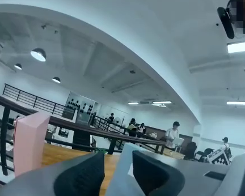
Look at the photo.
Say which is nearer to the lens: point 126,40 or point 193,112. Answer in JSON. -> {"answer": "point 126,40"}
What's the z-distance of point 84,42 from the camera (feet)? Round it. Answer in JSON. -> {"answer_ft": 10}
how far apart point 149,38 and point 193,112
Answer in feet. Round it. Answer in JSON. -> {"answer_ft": 9}
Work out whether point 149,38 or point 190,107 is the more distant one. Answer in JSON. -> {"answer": "point 190,107"}
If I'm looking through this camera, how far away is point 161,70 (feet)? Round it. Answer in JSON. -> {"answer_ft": 5}
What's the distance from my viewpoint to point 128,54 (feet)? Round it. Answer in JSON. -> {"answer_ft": 4}
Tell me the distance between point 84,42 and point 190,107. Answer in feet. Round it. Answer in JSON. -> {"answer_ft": 14}
